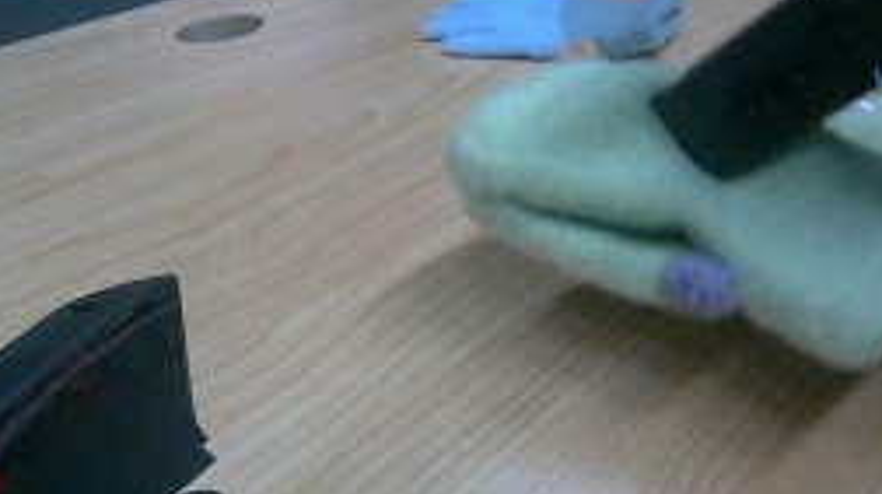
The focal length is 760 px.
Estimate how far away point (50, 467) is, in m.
0.069
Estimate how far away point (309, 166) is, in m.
0.287
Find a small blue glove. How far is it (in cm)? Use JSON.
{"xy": [495, 22], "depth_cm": 38.3}
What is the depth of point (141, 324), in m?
0.080
